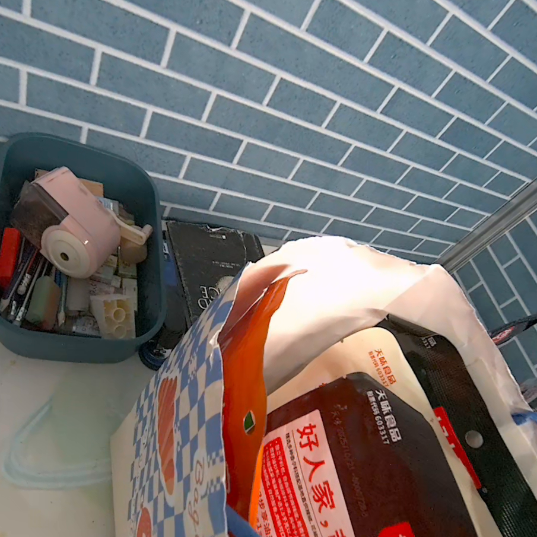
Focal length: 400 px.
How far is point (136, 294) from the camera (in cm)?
45.6
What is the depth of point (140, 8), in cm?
36.4
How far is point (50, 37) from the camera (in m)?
0.367
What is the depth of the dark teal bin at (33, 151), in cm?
44.8
